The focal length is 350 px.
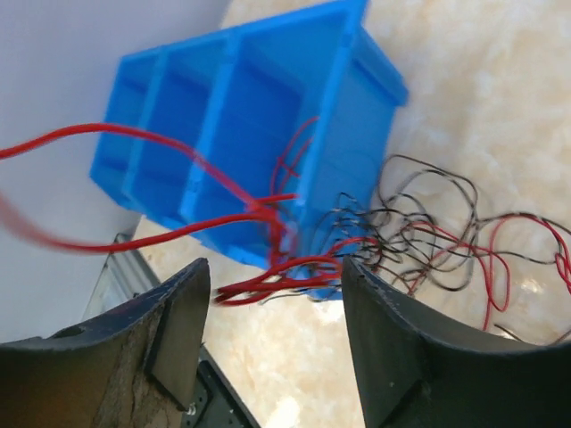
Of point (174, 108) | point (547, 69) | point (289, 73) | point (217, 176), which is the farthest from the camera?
point (174, 108)

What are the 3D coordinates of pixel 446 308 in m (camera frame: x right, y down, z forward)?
(0.133, 0.076, 0.287)

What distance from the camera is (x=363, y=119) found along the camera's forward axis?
30.4 cm

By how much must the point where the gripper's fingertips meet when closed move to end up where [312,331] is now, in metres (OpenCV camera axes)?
(0.032, 0.100, 0.219)

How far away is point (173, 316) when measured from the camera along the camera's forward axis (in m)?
0.093

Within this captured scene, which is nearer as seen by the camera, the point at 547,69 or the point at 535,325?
the point at 535,325

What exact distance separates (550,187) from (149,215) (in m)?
0.457

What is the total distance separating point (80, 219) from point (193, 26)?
1.333 ft

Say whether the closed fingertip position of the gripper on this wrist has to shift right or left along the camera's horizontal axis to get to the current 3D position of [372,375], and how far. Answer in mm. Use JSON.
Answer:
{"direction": "right", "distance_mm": 28}

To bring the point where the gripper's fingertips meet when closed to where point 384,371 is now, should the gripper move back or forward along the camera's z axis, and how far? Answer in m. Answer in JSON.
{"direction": "back", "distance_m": 0.063}

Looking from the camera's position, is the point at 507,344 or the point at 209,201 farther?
the point at 209,201

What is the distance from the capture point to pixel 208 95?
19.86 inches

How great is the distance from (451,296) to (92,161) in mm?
550

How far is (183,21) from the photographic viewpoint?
60.0cm

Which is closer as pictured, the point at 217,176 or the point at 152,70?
the point at 217,176

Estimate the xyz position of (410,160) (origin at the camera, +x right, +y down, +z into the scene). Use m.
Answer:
(0.118, -0.053, 0.329)

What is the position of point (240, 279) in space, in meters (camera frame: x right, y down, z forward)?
(-0.058, 0.081, 0.453)

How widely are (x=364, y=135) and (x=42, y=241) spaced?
601 millimetres

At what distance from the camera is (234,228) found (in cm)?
39.4

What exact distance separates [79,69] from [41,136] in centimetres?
12.3

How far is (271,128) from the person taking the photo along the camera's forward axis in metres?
0.406

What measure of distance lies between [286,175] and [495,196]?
22.3cm

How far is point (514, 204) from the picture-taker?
0.268 meters

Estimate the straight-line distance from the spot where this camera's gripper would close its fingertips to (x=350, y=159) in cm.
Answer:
17.8

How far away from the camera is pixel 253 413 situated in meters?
0.400

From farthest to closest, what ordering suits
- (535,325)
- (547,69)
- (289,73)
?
(289,73) → (547,69) → (535,325)

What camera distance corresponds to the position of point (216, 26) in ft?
2.089
